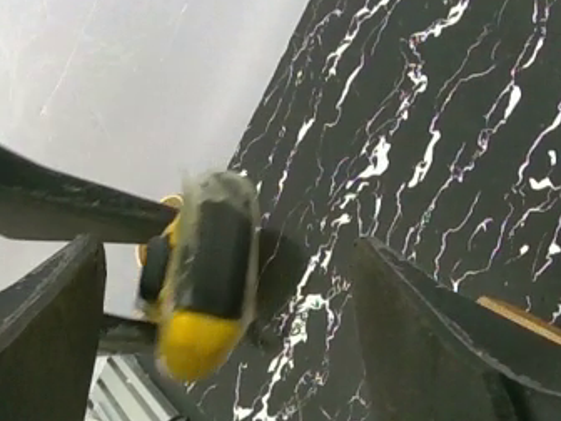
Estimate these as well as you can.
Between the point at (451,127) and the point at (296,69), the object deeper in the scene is the point at (296,69).
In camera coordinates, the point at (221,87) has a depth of 82.7 cm.
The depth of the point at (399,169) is 57.4 cm.
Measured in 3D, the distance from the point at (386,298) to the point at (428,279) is 0.9 cm.
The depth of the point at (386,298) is 11.3 cm.
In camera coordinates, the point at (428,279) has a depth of 11.7 cm.
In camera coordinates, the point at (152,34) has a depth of 76.2 cm.
